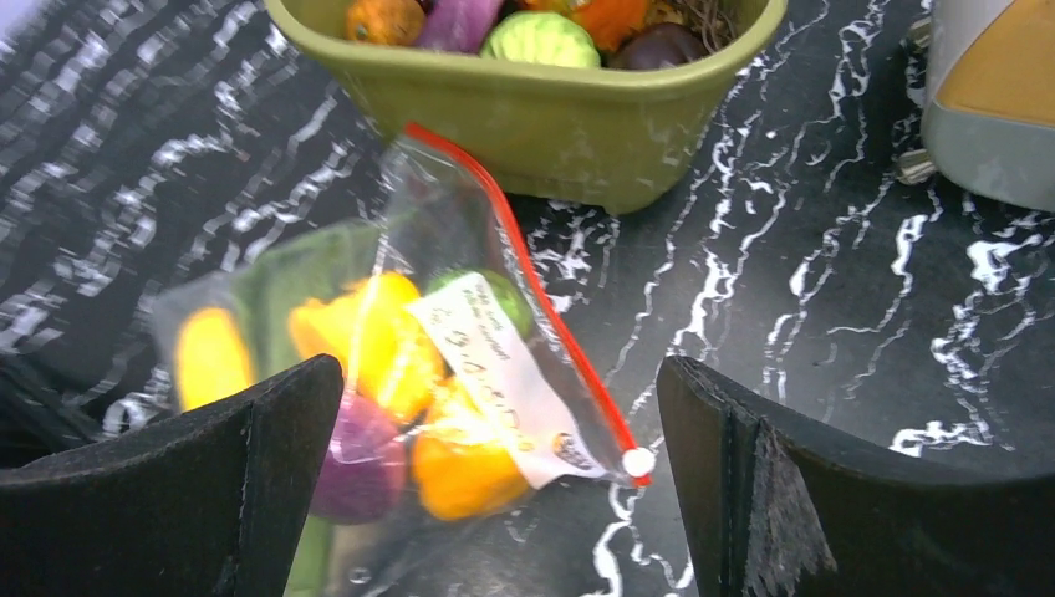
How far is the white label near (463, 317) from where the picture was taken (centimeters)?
30.1 cm
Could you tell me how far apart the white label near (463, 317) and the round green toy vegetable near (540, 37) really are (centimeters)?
17.2 cm
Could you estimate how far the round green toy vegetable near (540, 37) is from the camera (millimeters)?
318 mm
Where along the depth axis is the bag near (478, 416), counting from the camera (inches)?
11.0 in
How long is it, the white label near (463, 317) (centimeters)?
12.1 cm
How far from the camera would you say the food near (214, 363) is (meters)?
0.300 m
